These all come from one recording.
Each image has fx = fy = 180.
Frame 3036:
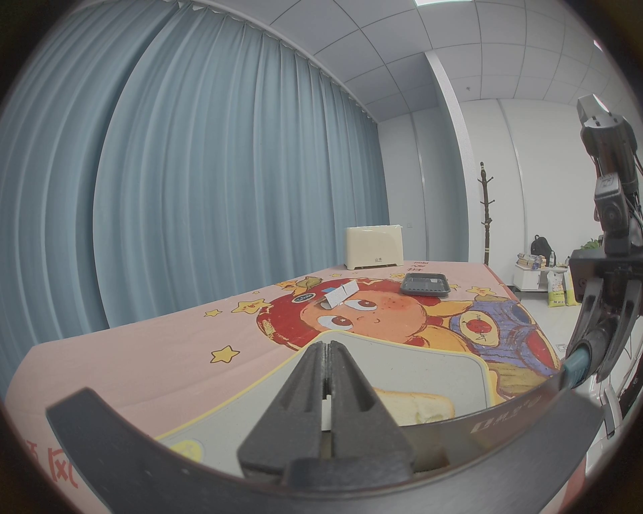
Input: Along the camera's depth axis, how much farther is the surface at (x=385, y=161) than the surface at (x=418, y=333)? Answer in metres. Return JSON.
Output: {"value_m": 2.42}
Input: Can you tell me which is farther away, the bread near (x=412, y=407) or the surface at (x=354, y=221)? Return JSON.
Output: {"value": "surface at (x=354, y=221)"}
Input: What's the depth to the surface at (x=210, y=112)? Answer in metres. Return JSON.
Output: {"value_m": 0.71}
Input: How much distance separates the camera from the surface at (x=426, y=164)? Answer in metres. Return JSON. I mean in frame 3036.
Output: {"value_m": 2.22}
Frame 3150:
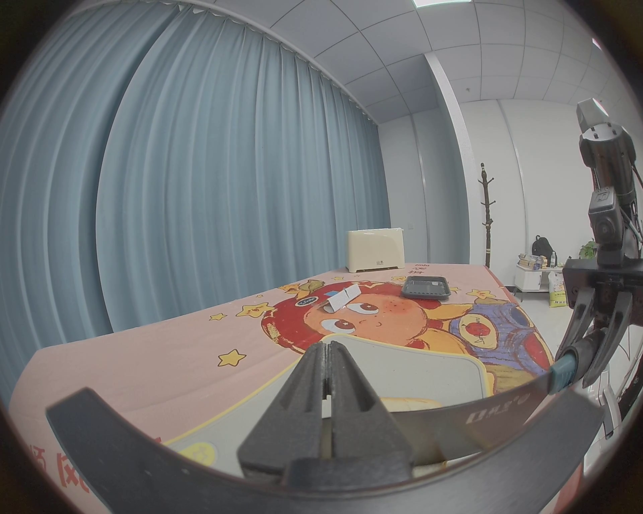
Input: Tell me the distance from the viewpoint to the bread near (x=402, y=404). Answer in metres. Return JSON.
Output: {"value_m": 0.11}
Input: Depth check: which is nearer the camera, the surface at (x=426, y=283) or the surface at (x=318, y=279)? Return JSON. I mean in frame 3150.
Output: {"value": "surface at (x=426, y=283)"}
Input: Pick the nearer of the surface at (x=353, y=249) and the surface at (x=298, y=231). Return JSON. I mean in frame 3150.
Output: {"value": "surface at (x=353, y=249)"}
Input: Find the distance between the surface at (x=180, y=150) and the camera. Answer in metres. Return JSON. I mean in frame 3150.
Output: {"value_m": 0.64}
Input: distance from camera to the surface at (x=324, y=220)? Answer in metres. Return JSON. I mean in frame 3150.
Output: {"value_m": 1.46}
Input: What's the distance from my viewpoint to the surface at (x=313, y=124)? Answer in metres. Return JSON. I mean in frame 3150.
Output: {"value_m": 1.33}
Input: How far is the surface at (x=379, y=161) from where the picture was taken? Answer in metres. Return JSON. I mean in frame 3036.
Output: {"value_m": 2.52}
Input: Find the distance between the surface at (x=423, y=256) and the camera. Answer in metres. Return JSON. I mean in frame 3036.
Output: {"value_m": 2.52}
